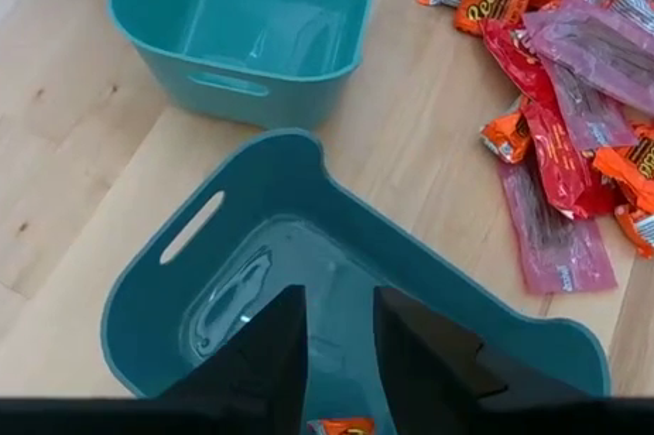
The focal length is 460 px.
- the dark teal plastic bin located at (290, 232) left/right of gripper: left
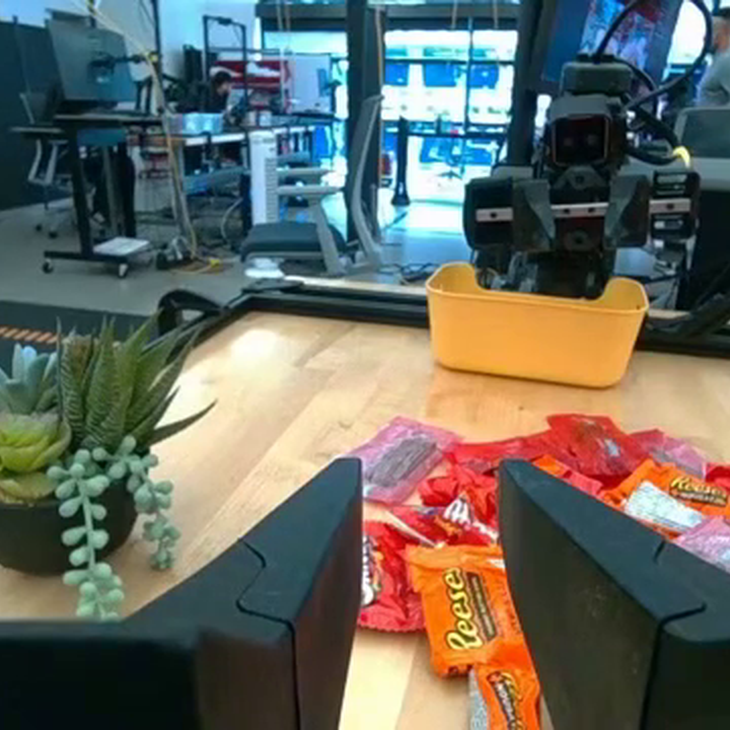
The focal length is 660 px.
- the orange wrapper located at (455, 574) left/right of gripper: right
